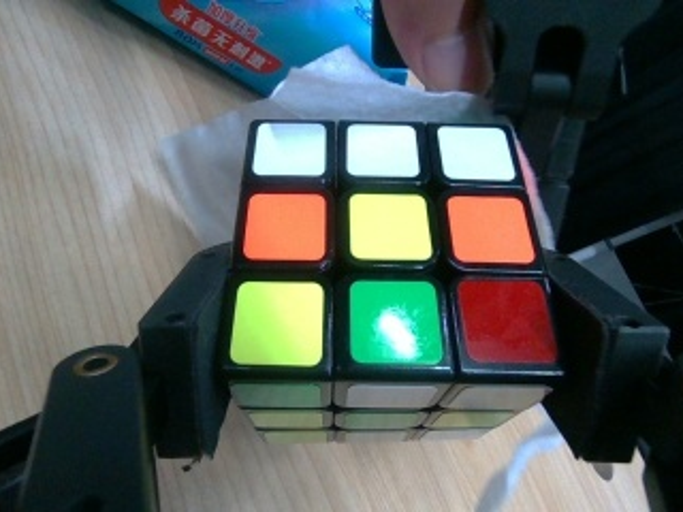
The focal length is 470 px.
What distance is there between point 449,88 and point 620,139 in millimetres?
1983

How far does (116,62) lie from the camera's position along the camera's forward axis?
19.5cm

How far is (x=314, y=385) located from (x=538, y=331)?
0.123 ft

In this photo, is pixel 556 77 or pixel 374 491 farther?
pixel 374 491

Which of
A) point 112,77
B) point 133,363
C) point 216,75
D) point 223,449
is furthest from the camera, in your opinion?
point 216,75

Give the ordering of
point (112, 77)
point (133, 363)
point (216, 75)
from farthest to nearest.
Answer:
1. point (216, 75)
2. point (112, 77)
3. point (133, 363)

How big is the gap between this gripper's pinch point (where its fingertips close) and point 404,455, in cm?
13.8

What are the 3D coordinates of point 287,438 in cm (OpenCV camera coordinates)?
(-1.3, 4.2, 10.6)

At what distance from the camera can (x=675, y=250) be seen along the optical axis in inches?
64.05

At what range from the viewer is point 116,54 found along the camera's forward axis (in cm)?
19.7

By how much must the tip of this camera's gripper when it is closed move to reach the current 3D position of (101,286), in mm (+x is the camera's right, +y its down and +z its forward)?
(-86, 4, 39)

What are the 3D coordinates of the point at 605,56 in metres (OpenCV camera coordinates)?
(0.050, -0.038, 0.089)

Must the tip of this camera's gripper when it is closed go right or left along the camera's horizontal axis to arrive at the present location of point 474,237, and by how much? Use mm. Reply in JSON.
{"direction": "right", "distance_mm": 17}

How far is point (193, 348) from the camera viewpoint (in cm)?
6.5

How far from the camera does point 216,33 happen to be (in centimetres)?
21.2

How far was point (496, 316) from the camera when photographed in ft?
0.25

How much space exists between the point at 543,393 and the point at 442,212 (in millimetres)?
35

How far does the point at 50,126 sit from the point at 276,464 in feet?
0.48

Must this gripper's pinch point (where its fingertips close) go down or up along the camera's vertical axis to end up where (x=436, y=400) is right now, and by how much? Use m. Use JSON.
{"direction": "down", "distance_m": 0.019}

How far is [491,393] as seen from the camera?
78mm

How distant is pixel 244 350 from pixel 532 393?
4.8 centimetres

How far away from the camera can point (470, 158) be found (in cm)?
8.9

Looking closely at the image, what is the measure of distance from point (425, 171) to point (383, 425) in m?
0.05

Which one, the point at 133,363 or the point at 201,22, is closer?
the point at 133,363

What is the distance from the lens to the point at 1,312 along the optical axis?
0.424 ft

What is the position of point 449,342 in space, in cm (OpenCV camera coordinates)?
(1.7, 1.4, 7.5)

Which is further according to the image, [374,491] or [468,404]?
[374,491]
